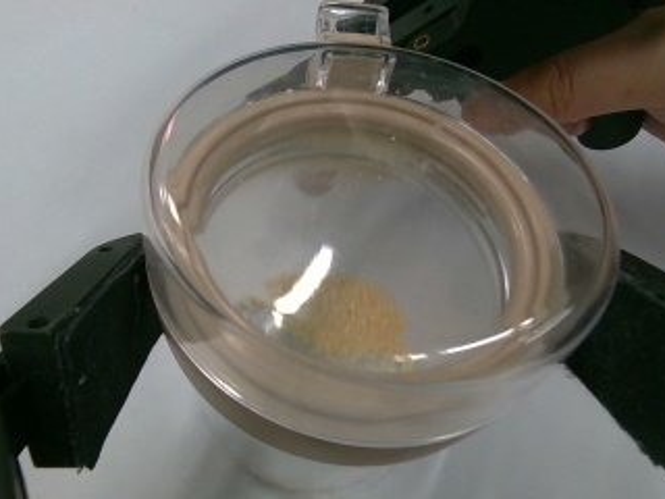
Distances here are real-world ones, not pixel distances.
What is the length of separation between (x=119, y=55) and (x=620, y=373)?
269 mm

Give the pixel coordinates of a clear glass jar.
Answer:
(352,258)

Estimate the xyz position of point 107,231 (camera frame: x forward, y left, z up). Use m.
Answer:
(0.186, 0.096, 0.008)

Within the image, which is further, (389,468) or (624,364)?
(389,468)

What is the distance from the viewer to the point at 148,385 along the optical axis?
15.6 centimetres

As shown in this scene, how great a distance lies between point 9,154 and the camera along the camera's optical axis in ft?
0.654

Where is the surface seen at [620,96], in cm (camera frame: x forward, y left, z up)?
(13.6, -8.4, 4.5)

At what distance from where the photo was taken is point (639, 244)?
0.725ft

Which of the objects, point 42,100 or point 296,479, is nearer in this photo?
point 296,479

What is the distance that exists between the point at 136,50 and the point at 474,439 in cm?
25.7

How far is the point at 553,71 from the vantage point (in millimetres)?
137

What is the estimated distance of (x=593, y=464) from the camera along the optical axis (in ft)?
0.540

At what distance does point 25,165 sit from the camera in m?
0.198

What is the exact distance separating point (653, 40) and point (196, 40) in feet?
0.729

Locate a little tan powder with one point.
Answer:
(346, 317)

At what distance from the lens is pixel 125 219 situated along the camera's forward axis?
0.190 meters

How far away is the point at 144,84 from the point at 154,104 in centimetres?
1.8

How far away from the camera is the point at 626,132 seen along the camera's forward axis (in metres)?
0.177
